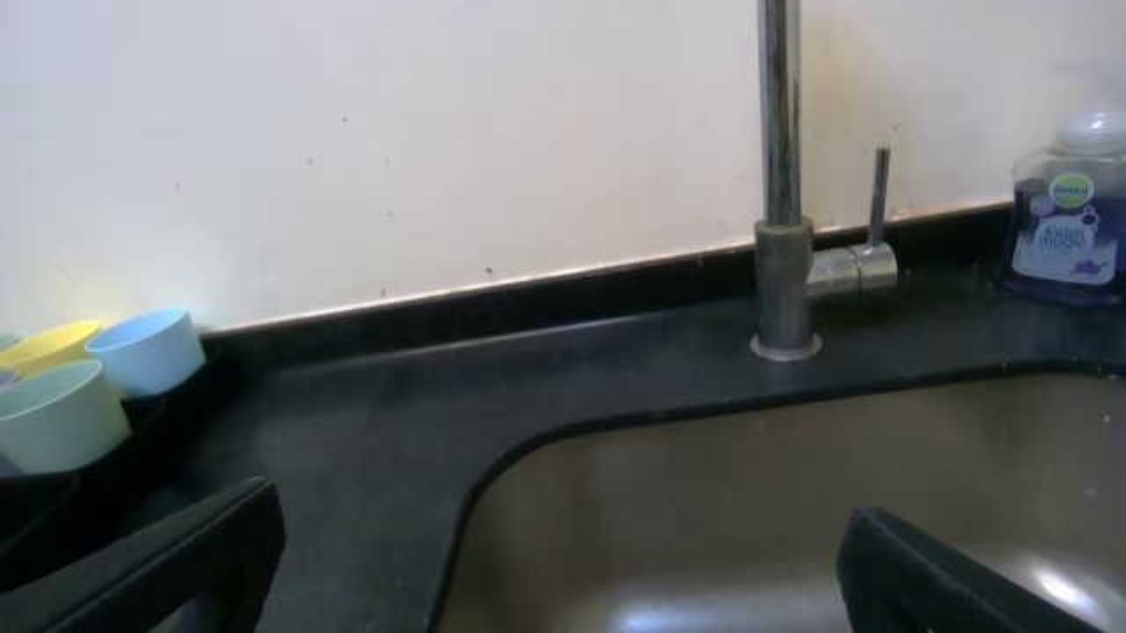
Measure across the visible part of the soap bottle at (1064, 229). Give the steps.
Actual span ≈ 13.0 cm
Edge pixels: (1064, 123), (1064, 299)
Span in the image = 299 - 123 = 176 px
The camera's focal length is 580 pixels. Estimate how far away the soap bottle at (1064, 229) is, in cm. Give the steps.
Distance from the camera = focal length * actual span / span in the image = 580 * 13.0 / 176 = 42.8 cm
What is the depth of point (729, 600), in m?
0.40
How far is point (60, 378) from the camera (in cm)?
42.9
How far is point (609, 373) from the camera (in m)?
0.43
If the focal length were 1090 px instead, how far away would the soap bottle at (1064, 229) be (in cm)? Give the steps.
Distance from the camera = focal length * actual span / span in the image = 1090 * 13.0 / 176 = 80.5 cm
